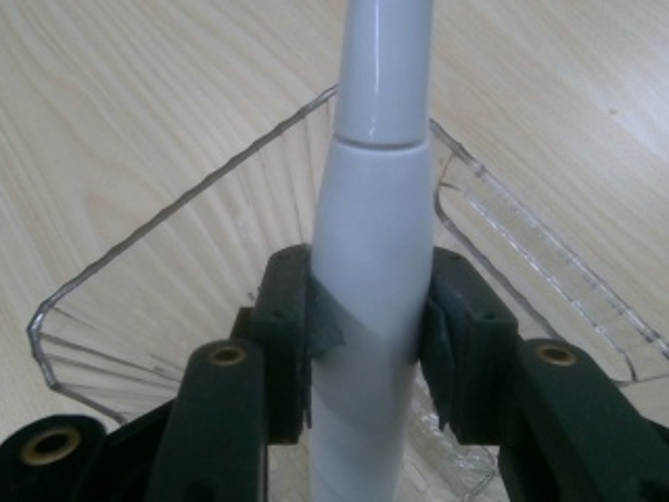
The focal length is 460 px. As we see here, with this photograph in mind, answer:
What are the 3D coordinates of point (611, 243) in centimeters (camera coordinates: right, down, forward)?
(12.8, -0.3, 21.2)

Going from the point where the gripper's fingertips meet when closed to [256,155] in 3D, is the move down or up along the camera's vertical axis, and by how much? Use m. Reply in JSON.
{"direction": "up", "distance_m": 0.055}

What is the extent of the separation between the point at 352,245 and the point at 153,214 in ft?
0.53

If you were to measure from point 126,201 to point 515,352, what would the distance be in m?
0.20

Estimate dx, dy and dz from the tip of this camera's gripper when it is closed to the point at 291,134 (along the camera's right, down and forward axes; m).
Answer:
(-0.028, -0.066, 0.121)

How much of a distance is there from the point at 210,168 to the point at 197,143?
0.02m

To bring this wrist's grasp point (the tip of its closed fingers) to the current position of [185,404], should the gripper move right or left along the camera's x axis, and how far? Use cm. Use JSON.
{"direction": "left", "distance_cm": 2.5}

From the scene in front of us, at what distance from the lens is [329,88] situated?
24.1 centimetres

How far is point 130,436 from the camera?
0.06 meters

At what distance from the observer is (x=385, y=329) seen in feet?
0.29

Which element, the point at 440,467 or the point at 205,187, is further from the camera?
the point at 205,187

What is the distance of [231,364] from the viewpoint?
6.7 centimetres

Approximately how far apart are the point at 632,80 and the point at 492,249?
133 millimetres

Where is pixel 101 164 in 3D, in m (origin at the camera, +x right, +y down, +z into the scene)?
(-0.118, -0.044, 0.226)

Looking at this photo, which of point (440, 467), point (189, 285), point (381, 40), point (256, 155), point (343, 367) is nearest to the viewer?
point (381, 40)

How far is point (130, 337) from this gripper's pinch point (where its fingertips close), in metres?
0.13

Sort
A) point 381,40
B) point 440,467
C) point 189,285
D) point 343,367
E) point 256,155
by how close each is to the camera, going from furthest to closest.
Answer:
point 256,155 → point 189,285 → point 440,467 → point 343,367 → point 381,40

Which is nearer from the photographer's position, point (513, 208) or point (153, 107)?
point (513, 208)

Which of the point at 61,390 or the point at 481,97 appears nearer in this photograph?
the point at 61,390

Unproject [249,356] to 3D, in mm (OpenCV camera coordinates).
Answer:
(-13, 16, 68)

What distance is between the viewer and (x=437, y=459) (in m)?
0.18

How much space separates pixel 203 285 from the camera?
203 mm

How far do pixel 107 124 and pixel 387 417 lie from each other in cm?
21.5

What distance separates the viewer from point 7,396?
0.601 feet

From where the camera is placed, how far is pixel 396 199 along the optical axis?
0.261ft

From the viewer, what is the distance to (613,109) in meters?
0.24

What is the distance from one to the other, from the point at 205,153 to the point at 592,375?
0.20 meters
